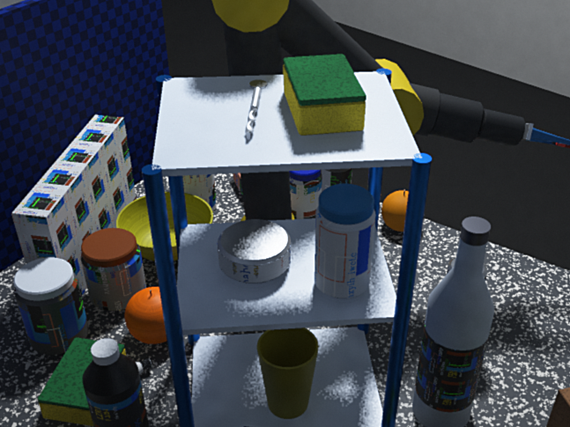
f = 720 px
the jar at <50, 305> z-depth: 95.7 centimetres
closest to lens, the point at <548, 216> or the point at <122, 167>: The point at <122, 167>
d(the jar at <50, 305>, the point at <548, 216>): 198.4 centimetres
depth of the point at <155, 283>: 113.8 centimetres
